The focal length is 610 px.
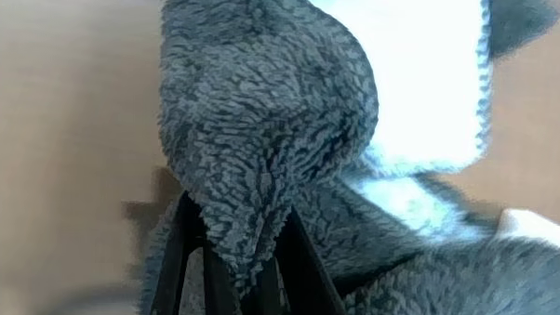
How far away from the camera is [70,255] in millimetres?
195

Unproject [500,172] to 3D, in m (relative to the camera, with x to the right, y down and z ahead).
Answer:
(0.072, 0.006, 0.217)

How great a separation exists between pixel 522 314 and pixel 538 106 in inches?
3.04

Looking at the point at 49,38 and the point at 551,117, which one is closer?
the point at 49,38

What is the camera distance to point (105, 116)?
18.8 cm

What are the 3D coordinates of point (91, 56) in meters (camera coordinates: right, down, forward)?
(-0.057, -0.031, 0.183)

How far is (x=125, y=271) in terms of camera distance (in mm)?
201

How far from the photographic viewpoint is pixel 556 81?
0.233 metres

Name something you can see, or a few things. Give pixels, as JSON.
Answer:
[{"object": "cloth", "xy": [273, 100]}]

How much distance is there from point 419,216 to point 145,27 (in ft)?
0.319

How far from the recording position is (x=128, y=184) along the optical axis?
0.195 m

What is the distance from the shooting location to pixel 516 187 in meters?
0.218

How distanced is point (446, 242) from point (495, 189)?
0.144ft

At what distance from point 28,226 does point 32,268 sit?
1.5 centimetres

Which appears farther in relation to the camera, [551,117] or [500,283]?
[551,117]

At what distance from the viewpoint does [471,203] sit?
205 millimetres

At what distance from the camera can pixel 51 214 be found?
0.190 meters
